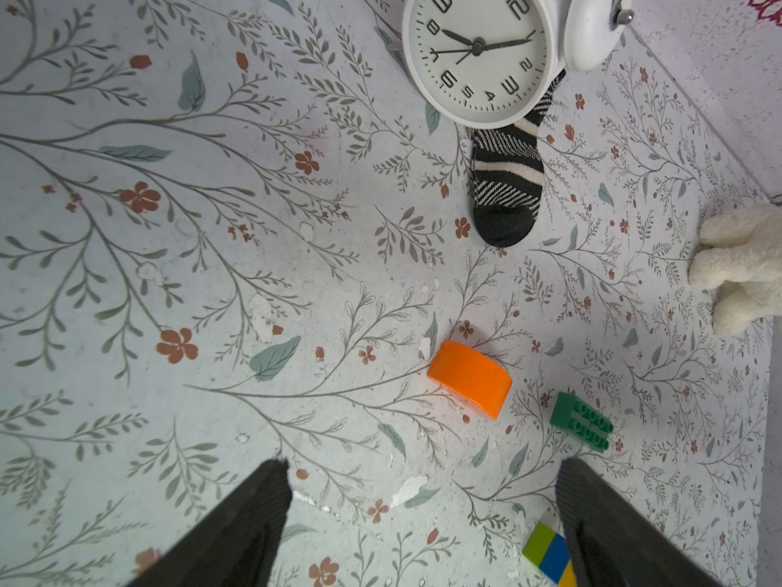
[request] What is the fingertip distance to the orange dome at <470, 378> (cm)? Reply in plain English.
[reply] The gap between the jaw tips and the orange dome at <470, 378> is about 14.1 cm.
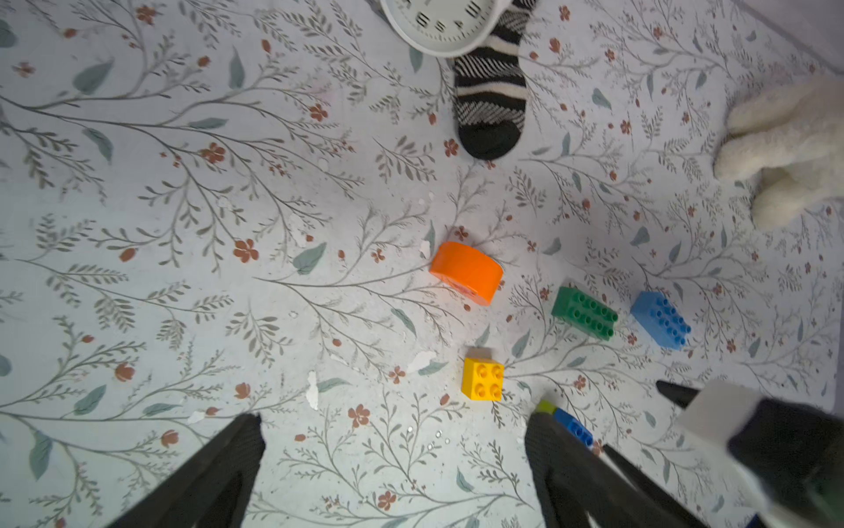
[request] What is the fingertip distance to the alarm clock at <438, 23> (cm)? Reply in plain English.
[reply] The gap between the jaw tips and the alarm clock at <438, 23> is about 29.0 cm.
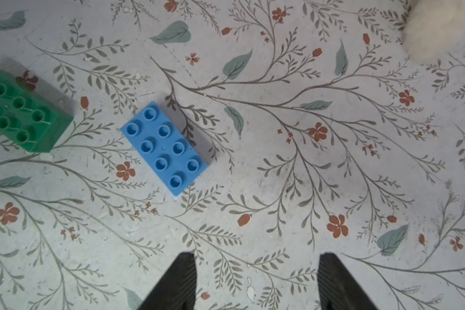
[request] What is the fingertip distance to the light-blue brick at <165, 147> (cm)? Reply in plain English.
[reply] The gap between the jaw tips and the light-blue brick at <165, 147> is about 12.4 cm.
